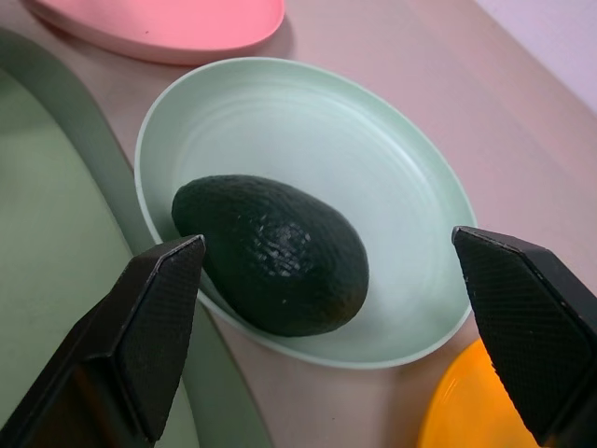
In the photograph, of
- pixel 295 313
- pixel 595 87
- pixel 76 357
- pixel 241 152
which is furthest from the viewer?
pixel 595 87

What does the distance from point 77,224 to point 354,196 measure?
0.497 ft

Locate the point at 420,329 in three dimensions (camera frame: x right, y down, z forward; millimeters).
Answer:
(61, 50, 175)

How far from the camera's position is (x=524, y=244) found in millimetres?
81

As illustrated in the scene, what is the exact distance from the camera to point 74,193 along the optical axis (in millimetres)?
161

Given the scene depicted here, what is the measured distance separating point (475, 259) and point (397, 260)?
124 millimetres

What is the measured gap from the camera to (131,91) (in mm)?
202

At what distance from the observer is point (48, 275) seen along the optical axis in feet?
0.46

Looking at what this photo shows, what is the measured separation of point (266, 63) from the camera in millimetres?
223

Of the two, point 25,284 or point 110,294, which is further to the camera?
point 25,284

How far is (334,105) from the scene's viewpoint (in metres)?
0.25

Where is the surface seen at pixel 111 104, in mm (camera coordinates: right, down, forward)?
(-96, -63, 192)

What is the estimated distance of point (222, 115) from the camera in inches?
8.19

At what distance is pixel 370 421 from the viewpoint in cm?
15.9

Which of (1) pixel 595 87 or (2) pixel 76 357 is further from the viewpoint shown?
(1) pixel 595 87

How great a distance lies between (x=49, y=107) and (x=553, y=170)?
42.7cm

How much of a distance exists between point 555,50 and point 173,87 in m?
0.60

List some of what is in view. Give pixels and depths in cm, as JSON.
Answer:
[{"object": "dark green avocado", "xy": [275, 256], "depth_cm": 12.8}]
